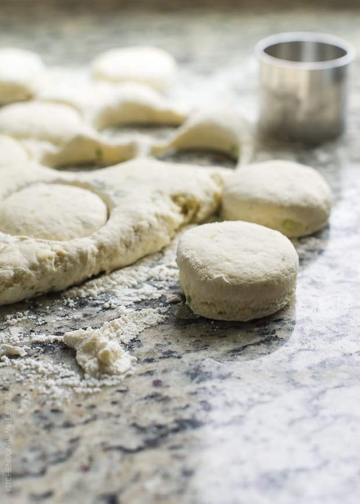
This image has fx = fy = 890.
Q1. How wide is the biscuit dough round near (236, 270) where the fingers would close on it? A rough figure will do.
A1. 6 cm

